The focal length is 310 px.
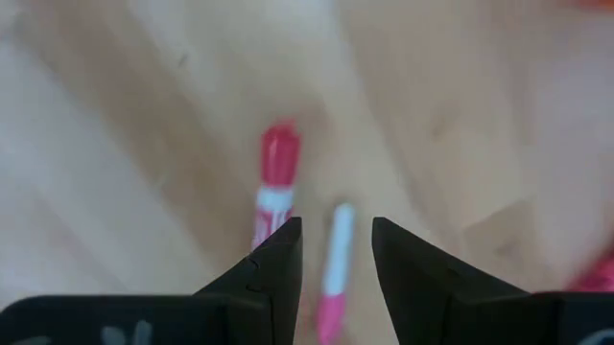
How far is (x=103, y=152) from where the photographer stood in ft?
0.462

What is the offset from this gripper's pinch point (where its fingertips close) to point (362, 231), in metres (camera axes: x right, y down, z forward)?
(0.020, 0.014, 0.065)

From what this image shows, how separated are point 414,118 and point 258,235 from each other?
99 mm

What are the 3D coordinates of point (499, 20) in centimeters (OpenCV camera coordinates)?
(9.0, -7.2, 14.5)

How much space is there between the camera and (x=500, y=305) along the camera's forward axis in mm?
45

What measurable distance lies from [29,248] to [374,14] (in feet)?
0.652

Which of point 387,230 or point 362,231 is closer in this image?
point 387,230

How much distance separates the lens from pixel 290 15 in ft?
0.434

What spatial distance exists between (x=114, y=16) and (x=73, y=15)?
1.5cm

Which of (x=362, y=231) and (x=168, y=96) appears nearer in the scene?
(x=168, y=96)

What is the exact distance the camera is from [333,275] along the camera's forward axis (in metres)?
0.173

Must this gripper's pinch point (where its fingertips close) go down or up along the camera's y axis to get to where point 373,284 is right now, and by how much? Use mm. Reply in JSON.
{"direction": "down", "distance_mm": 49}

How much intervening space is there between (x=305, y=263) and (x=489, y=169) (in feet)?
0.379

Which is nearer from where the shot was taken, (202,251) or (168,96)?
(168,96)

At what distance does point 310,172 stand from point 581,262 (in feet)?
0.649

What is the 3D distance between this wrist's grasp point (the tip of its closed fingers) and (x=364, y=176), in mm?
59

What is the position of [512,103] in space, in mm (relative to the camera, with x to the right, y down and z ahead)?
(106, -37, 160)

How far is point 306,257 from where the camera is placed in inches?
6.89

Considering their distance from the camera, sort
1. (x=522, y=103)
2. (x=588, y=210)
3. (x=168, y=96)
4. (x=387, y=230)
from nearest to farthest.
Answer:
(x=387, y=230), (x=168, y=96), (x=522, y=103), (x=588, y=210)

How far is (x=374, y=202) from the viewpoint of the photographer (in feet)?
0.555

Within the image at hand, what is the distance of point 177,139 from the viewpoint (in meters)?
0.143

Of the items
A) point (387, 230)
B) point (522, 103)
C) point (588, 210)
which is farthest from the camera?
point (588, 210)

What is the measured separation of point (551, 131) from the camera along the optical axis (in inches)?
6.65

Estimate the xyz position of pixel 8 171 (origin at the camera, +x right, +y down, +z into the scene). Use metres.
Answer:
(-0.134, -0.001, 0.138)

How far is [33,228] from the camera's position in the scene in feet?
0.487

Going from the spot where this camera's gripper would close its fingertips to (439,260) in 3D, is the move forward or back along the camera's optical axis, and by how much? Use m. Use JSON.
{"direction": "back", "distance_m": 0.037}
